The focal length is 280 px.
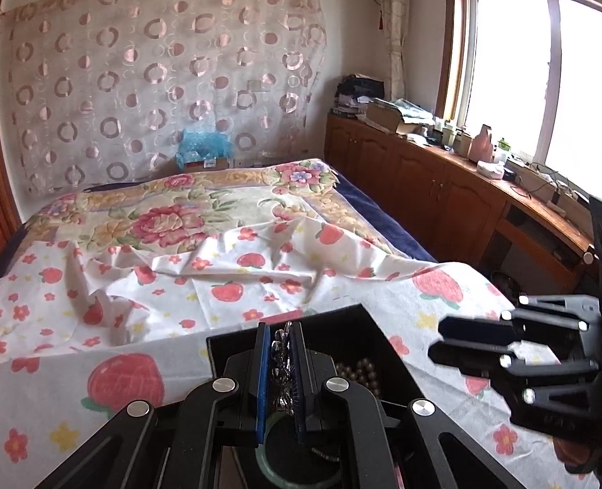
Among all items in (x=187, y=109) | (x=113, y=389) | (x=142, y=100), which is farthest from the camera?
(x=187, y=109)

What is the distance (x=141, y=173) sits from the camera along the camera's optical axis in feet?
5.434

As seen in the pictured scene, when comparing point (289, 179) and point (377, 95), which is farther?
point (377, 95)

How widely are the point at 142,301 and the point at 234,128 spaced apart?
158.3 centimetres

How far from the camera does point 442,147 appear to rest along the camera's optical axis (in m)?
1.502

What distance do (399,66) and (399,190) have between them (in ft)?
3.259

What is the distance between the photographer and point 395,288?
328 millimetres

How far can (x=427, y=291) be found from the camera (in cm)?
33.0

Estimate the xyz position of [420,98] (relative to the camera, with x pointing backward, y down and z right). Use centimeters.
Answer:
(-168.6, -106.9, 88.4)

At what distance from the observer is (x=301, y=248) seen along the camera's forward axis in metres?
0.797

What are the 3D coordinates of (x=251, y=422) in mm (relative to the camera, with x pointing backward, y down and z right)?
(-67, 51, -13)

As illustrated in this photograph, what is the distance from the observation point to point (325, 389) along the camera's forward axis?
0.076 meters

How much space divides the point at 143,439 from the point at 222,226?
2.950 ft

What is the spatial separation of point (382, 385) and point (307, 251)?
1.999 ft

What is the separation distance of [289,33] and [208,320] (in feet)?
6.319

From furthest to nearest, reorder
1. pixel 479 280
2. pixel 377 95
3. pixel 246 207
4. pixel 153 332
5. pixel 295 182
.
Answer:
pixel 377 95, pixel 295 182, pixel 246 207, pixel 153 332, pixel 479 280

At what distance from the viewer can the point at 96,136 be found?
1.353m

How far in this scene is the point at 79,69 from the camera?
104.7 cm

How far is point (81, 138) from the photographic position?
1.302 meters

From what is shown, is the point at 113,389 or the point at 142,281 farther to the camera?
the point at 142,281

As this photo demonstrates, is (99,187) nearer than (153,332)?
No

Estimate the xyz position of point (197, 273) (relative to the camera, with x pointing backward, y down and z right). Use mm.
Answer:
(-687, 73, -268)

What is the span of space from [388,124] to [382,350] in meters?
1.678
